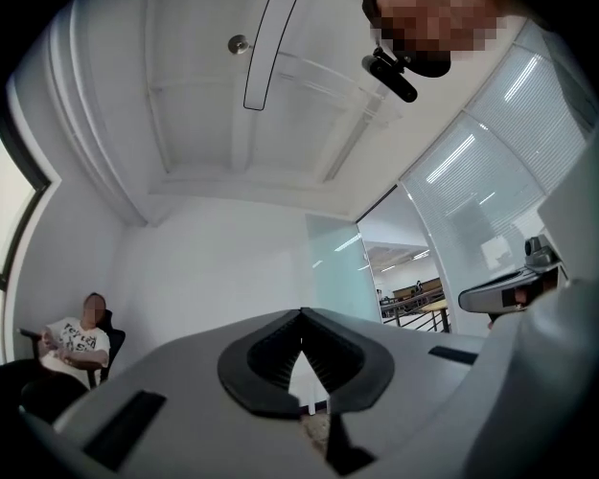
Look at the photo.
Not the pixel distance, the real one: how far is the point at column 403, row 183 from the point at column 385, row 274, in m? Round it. 6.1 m
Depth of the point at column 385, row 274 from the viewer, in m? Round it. 6.3 m
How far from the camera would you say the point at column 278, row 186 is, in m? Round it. 2.4 m
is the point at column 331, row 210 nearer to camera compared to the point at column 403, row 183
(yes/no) no
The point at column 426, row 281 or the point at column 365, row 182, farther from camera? the point at column 426, row 281
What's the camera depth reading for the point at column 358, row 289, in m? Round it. 1.7 m
